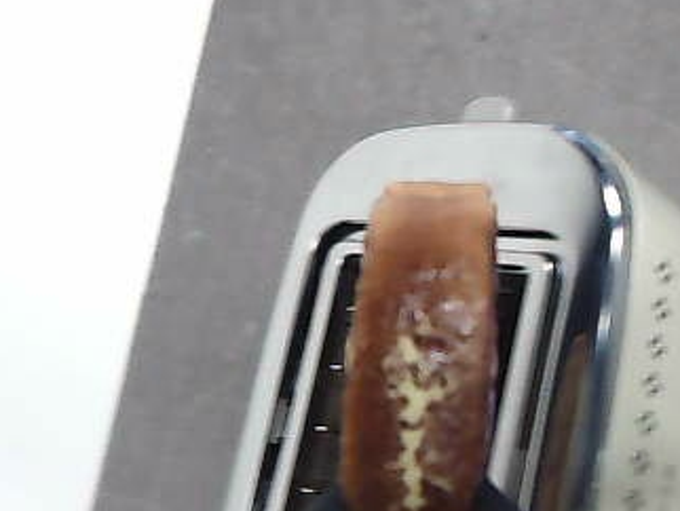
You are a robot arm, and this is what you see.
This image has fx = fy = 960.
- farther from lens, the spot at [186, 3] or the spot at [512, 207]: the spot at [186, 3]
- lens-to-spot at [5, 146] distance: 680 mm
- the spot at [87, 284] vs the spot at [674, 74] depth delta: 211 mm
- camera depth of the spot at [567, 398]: 305 mm
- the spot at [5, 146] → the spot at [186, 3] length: 202 mm
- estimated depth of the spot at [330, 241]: 400 mm
